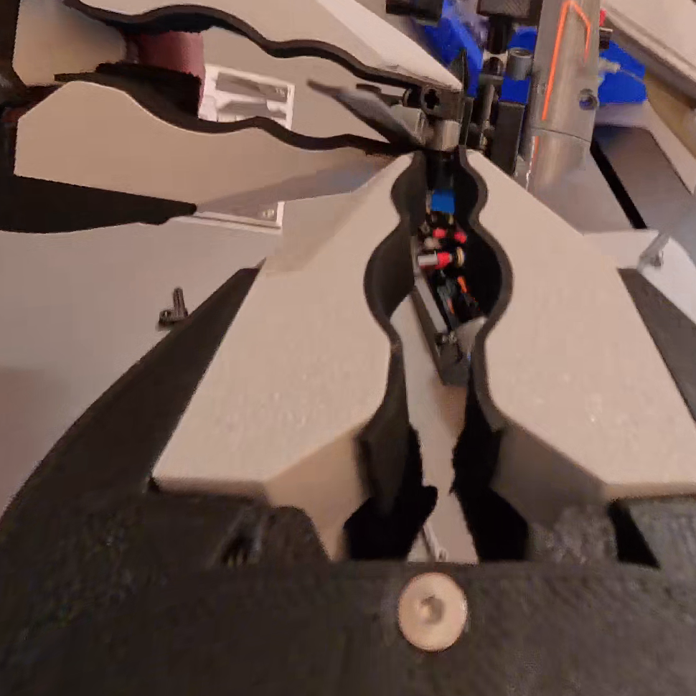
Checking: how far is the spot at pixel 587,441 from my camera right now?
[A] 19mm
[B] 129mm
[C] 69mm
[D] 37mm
[C]
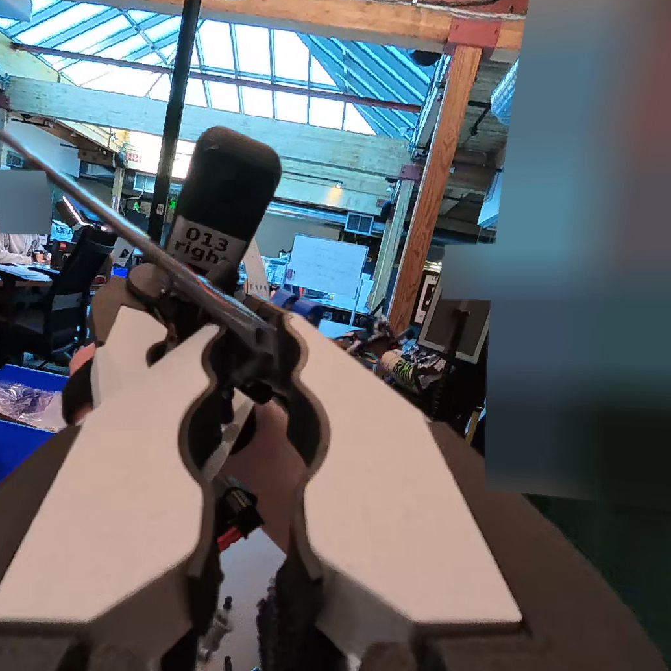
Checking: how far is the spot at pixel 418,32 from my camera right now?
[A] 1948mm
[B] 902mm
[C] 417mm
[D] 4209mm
[D]
